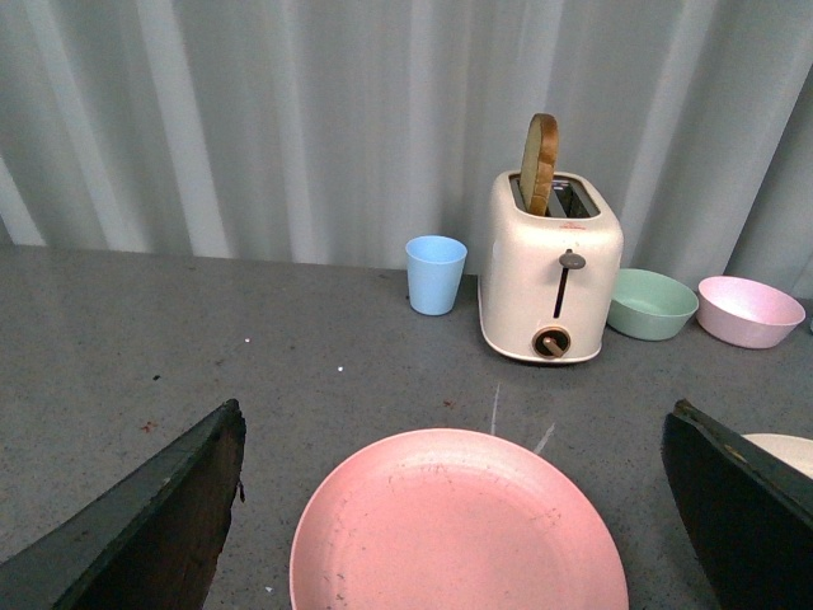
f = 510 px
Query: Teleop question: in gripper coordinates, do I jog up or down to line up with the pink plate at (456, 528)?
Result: Down
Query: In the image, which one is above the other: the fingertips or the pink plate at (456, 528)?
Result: The fingertips
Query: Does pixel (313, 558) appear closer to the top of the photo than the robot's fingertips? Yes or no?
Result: No
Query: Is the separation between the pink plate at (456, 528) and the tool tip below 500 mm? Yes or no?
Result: Yes
